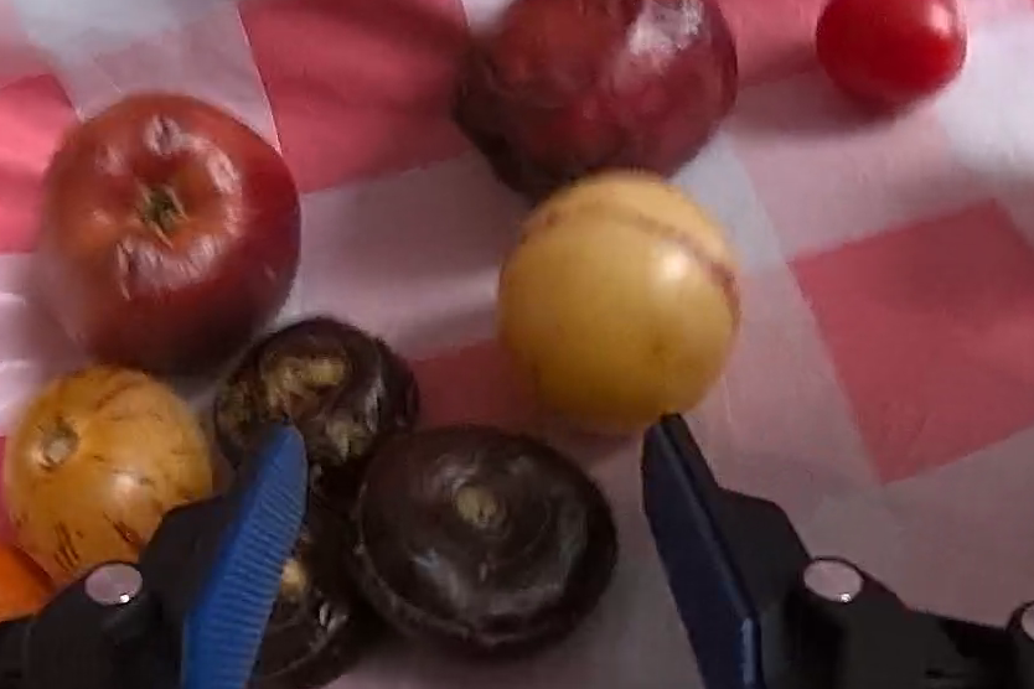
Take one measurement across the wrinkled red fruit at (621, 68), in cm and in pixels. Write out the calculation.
Real size ≈ 6.1 cm
Edges: (457, 96), (735, 49)
Size in pixels = √((735 - 457)² + (96 - 49)²) = 282 px
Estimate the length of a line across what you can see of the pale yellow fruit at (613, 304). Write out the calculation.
Real size ≈ 4.0 cm
Edges: (509, 353), (730, 250)
Size in pixels = √((730 - 509)² + (353 - 250)²) = 244 px
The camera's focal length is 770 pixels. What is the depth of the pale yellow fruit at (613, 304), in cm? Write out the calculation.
Distance from the camera = focal length · real size / size in pixels = 770 · 4.0 / 244 = 12.6 cm
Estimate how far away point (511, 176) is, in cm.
16.9
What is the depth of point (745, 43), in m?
0.191
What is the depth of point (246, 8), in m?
0.179
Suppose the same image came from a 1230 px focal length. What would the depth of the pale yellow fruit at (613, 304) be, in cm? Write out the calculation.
Distance from the camera = focal length · real size / size in pixels = 1230 · 4.0 / 244 = 20.2 cm
